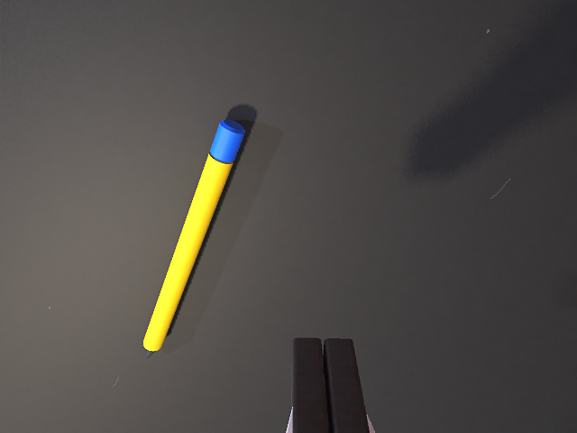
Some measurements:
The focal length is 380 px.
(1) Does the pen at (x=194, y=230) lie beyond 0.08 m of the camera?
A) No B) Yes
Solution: B)
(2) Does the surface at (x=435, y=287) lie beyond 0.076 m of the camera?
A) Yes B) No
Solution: A)
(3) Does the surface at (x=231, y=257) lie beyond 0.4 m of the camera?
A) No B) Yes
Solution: A)
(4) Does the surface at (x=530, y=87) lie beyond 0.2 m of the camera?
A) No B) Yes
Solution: A)
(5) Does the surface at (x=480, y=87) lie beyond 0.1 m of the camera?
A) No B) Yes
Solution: B)
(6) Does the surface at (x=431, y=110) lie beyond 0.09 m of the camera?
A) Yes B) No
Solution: A)
